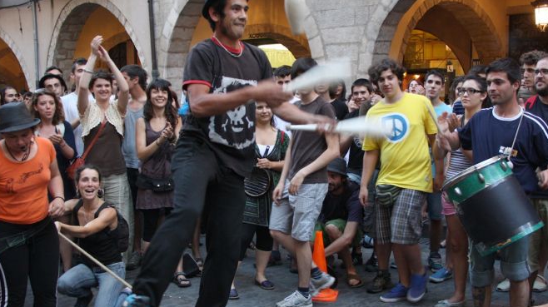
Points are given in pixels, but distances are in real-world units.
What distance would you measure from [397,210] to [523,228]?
1.45 meters

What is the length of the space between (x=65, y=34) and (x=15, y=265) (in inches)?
558

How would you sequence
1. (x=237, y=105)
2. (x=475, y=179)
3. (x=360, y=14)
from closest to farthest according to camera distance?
(x=237, y=105), (x=475, y=179), (x=360, y=14)

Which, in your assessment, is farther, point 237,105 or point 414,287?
point 414,287

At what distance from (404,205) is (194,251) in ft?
8.13

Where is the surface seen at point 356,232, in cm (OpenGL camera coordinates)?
(78, -75, -624)

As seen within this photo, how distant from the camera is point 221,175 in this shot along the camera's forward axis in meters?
3.72

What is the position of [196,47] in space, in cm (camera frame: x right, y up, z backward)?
(-42, 58, -359)

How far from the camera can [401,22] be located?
11.8 metres

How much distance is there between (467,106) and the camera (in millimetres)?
5484

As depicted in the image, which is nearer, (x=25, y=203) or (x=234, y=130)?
(x=234, y=130)

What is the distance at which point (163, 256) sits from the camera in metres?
3.29

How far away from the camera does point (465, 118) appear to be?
18.6 feet

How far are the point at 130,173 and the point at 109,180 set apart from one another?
1.44ft

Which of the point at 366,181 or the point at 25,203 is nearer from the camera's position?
the point at 25,203

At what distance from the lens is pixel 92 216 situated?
18.4ft

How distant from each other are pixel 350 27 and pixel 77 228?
7208mm

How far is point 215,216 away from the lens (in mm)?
3803

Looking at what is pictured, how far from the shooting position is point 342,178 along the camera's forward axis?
640 cm

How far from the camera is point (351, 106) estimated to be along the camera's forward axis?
7153 millimetres

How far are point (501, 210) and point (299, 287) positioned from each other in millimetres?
2036

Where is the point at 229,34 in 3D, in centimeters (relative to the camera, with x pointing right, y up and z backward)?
(-25, 66, -365)

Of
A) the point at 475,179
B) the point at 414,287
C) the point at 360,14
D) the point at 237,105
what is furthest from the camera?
the point at 360,14
